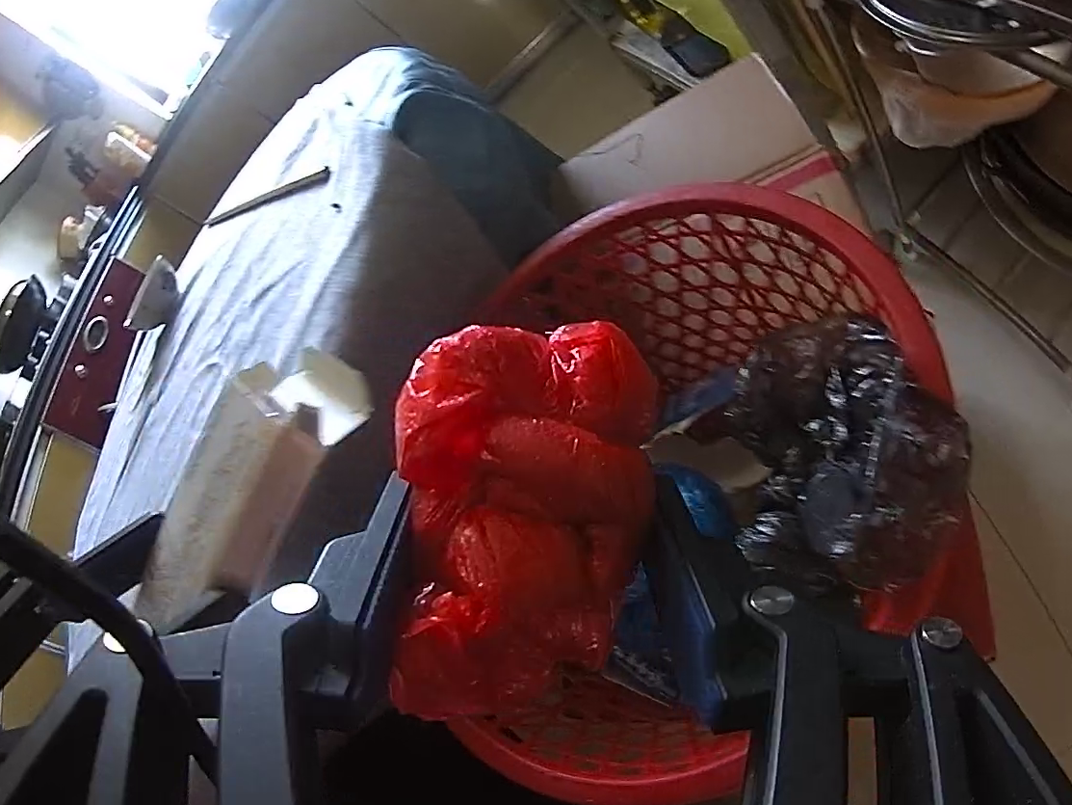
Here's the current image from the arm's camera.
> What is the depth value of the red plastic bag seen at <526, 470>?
9.6 cm.
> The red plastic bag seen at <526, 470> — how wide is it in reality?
4.2 cm.
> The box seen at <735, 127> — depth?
40.7 cm.
